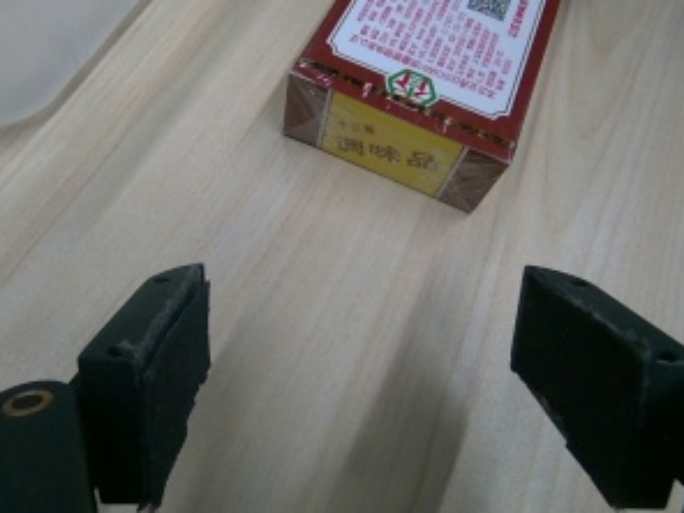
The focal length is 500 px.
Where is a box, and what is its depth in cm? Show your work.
Location: (412, 77)
Edge pixels: (311, 40), (526, 105)
Size in pixels = √((526 - 311)² + (105 - 40)²) = 225 px
Physical size ≈ 5.8 cm
Depth = focal length × physical size / size in pixels = 500 × 5.8 / 225 = 12.9 cm
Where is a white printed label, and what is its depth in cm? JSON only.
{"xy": [449, 35], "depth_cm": 13.7}
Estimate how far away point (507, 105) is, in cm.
13.0
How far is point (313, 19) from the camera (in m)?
0.17
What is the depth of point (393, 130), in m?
0.13
